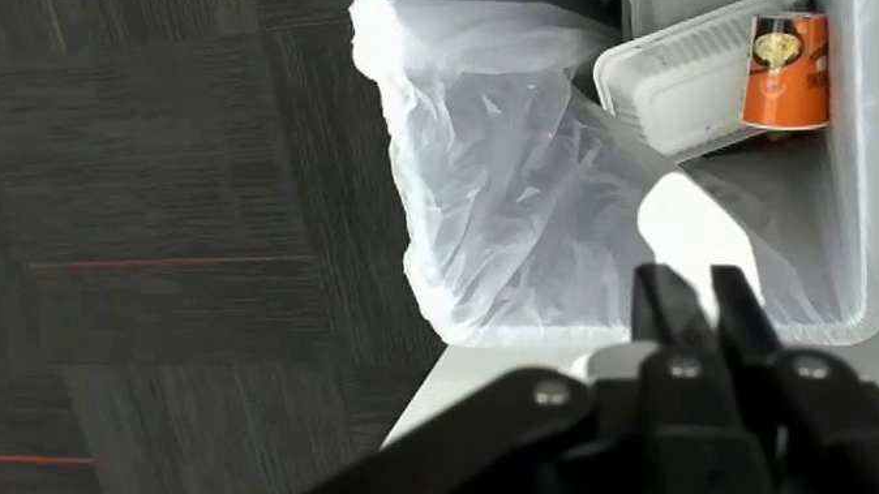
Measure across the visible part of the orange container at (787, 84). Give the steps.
True size ~ 11.7 cm
Opposite edges: (786, 14), (786, 130)
Size in the image = 130 - 14 = 116 px
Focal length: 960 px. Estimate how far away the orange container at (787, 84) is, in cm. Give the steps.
Distance = focal length * true size / size in the image = 960 * 11.7 / 116 = 96.8 cm
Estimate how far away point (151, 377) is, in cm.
199.7
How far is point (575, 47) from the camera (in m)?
1.050
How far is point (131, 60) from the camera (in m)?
1.713
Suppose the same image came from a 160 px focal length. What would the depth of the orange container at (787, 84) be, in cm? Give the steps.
Distance = focal length * true size / size in the image = 160 * 11.7 / 116 = 16.1 cm
